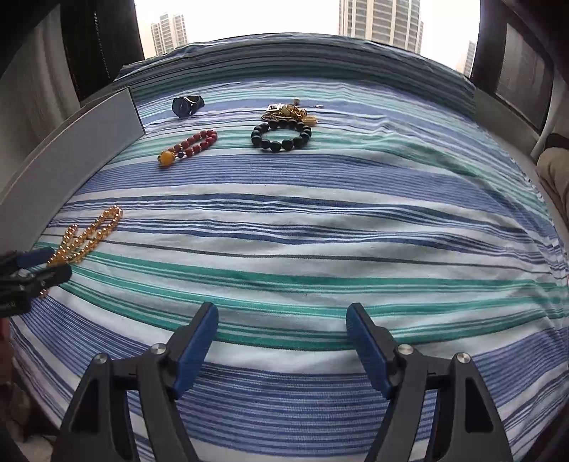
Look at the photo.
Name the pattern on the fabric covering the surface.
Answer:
Stripes
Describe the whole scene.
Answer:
Several pieces of jewellery, including strings of beads and some gold-coloured items, are spread over a surface covered with striped fabric. Dark gripper fingers reach in from the bottom edge, and another dark gripper is at the left near a pale, box-like object. Tall buildings can be seen through the windows behind.
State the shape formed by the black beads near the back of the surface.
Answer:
A ring
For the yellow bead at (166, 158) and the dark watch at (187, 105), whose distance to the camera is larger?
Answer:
dark watch
